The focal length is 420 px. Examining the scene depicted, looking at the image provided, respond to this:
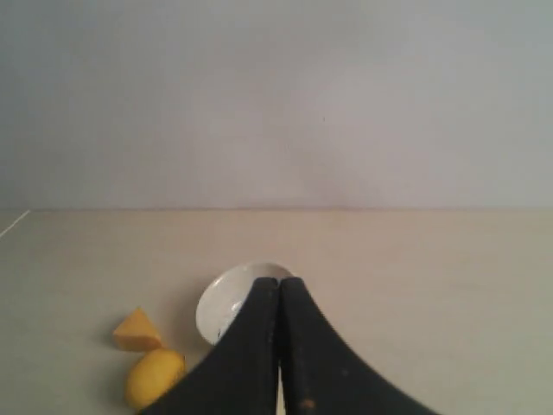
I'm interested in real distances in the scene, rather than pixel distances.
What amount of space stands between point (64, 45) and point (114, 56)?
0.297 feet

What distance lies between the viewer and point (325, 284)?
575 millimetres

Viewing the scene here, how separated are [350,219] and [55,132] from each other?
1.883 feet

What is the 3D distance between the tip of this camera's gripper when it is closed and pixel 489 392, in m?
0.377

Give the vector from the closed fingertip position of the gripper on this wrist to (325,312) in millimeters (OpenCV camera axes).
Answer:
(61, 119, 415)

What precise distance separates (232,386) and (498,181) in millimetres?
585

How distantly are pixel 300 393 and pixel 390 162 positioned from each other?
0.568 metres

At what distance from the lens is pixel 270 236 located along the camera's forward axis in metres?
0.698

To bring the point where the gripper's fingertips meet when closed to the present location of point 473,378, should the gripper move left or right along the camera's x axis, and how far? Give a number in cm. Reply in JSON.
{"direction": "right", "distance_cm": 19.0}

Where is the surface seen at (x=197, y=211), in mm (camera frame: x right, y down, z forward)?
(-150, 40, 823)

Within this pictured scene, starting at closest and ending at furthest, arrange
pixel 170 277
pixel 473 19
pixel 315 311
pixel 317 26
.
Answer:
pixel 315 311 → pixel 473 19 → pixel 317 26 → pixel 170 277

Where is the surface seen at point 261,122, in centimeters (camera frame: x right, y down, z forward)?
(-2.1, -10.3, 63.9)

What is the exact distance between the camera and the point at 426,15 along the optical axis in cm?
45.8

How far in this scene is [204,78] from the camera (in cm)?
62.4

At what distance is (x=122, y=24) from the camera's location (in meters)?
0.614

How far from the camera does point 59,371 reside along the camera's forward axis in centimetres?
57.8

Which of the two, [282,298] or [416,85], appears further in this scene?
[416,85]

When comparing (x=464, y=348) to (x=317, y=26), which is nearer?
(x=464, y=348)

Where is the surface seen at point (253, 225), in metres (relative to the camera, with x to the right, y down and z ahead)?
(-0.037, 0.060, 0.737)

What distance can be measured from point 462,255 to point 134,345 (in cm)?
44.3

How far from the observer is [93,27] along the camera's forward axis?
633 mm

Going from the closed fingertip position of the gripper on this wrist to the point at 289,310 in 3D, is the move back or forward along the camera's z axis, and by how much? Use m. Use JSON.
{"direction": "back", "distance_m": 0.025}

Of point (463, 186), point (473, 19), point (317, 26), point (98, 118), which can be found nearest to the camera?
point (473, 19)

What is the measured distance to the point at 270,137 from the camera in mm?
651

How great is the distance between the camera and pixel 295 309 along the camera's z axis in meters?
0.096

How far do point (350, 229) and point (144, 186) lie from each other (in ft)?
1.354

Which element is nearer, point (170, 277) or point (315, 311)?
point (315, 311)
